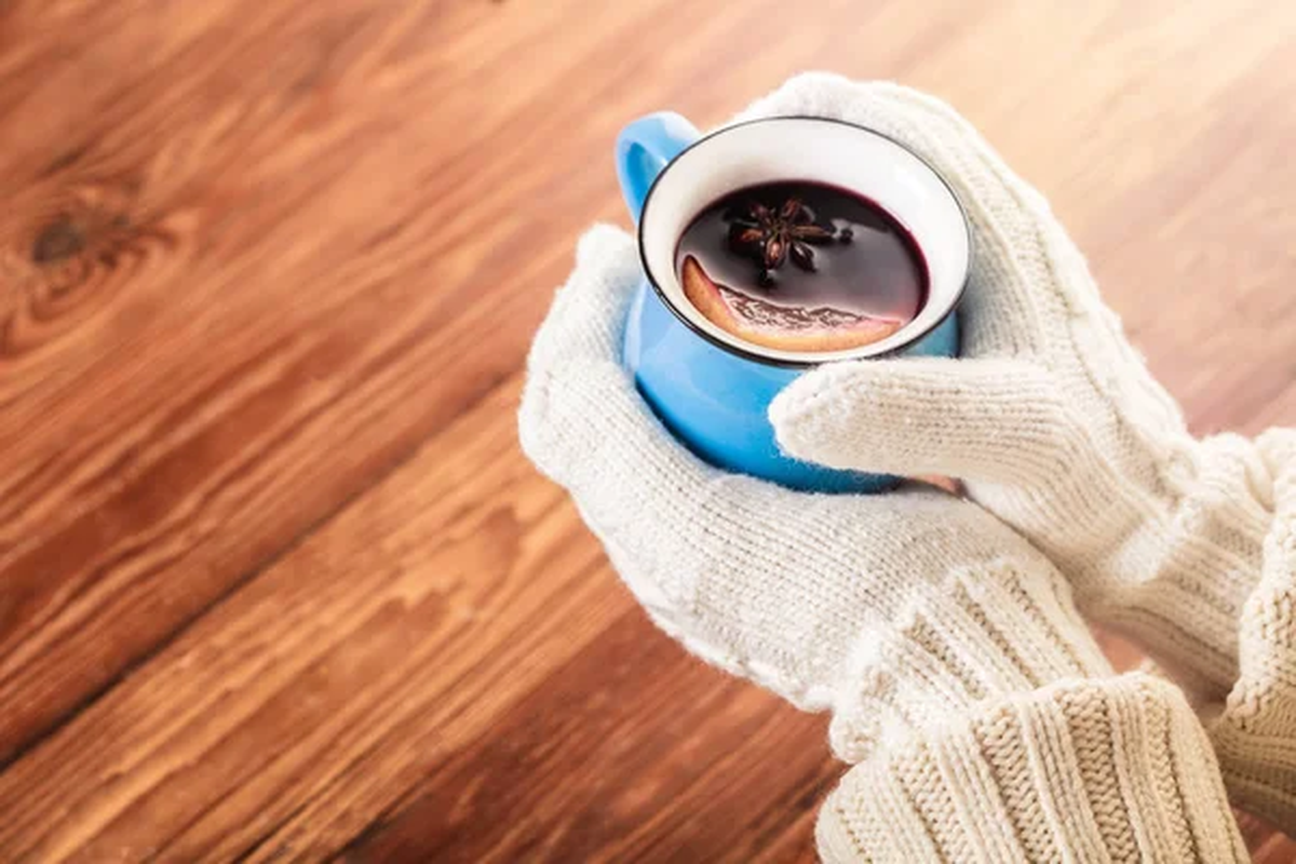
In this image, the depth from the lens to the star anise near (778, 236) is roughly 524 mm.
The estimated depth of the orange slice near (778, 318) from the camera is 513 mm.
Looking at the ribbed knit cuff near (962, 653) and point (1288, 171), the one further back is point (1288, 171).
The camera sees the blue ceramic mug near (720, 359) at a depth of 503 mm.
